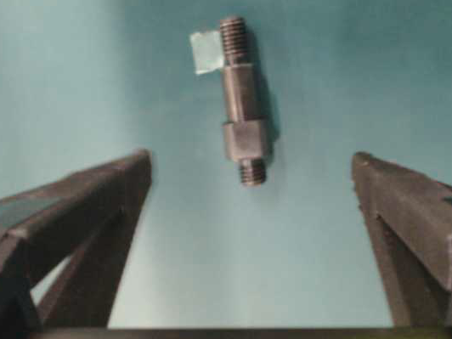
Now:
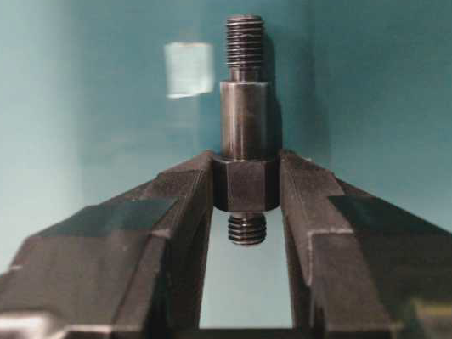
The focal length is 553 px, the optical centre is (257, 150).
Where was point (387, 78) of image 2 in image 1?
[321, 62]
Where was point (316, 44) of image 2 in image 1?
[266, 42]
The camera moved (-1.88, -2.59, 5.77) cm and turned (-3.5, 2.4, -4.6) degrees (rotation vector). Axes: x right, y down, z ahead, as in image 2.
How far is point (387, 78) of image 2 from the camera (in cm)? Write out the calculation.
Match in image 1: (321, 62)
Lens distortion: small
Corrected for the turn = (321, 62) rotated by (3.5, -2.4, 4.6) degrees = (306, 32)
Disparity in x = 306 - 387 = -81 px
Pixels from centre = 306 - 257 = 49 px
Depth = (focal length × move right - pixels from centre × move ahead) / disparity = (553 × (-1.88) - 49 × 5.77) / (-81) = (-1039.64 - 282.73) / (-81) = -1322.37 / (-81) = 16.3 cm
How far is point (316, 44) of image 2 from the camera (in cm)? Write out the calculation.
Match in image 1: (266, 42)
Lens distortion: small
Corrected for the turn = (266, 42) rotated by (3.5, -2.4, 4.6) degrees = (253, 7)
Disparity in x = 253 - 316 = -63 px
Pixels from centre = 253 - 257 = -4 px
Depth = (focal length × move right - pixels from centre × move ahead) / disparity = (553 × (-1.88) - (-4) × 5.77) / (-63) = (-1039.64 - (-23.08)) / (-63) = -1016.56 / (-63) = 16.1 cm
